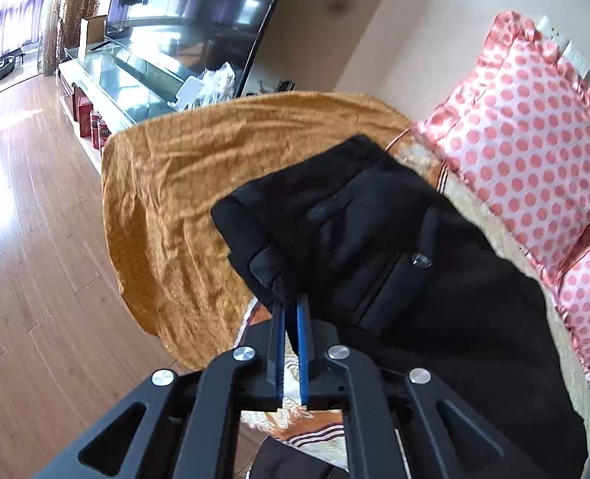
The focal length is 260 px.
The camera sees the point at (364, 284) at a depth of 143 millimeters.
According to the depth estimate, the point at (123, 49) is 871 millimeters from the camera.
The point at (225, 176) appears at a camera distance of 188 millimeters.
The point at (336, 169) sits 198 millimeters from the camera.
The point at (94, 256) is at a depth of 816 millimeters.
